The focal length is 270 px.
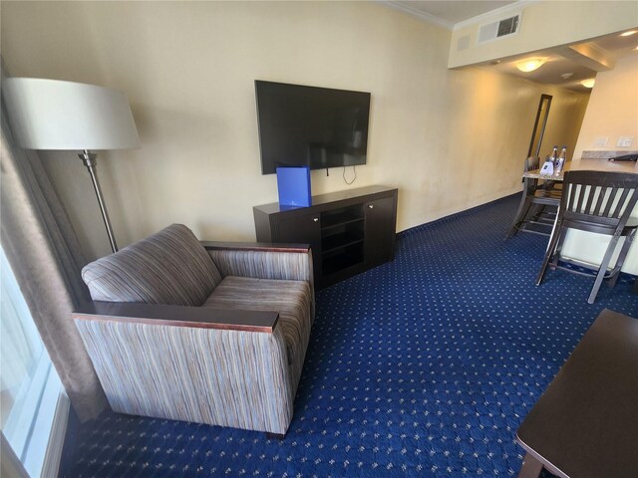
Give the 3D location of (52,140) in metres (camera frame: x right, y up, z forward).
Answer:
(-1.03, 0.38, 1.06)

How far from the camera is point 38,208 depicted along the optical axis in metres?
1.16

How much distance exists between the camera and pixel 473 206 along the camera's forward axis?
456 cm

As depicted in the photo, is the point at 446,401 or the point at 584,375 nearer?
the point at 584,375

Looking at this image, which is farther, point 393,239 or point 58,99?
point 393,239

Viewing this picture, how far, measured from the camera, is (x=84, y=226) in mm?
1590

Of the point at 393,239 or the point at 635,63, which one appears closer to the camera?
the point at 393,239

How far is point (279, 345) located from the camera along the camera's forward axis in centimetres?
105

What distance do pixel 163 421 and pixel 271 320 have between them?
88cm

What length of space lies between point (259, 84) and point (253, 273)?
1.34 meters

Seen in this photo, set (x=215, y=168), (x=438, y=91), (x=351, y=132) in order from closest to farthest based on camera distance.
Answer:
(x=215, y=168), (x=351, y=132), (x=438, y=91)

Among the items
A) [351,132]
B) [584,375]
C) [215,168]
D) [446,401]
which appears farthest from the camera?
[351,132]

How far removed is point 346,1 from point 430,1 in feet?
2.81

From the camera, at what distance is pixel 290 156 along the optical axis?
7.36 feet

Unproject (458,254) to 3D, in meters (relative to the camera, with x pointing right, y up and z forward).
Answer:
(1.56, -0.17, 3.08)

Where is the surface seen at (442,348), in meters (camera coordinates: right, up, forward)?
(0.79, -0.70, 1.75)

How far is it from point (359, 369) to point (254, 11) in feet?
8.12

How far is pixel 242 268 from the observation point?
180cm

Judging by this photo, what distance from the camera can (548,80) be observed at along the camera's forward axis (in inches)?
189

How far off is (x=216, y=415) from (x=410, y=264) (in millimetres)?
2234

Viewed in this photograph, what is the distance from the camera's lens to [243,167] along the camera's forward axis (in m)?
2.14

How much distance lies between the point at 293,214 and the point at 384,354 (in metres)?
1.15

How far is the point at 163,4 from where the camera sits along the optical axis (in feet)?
5.32
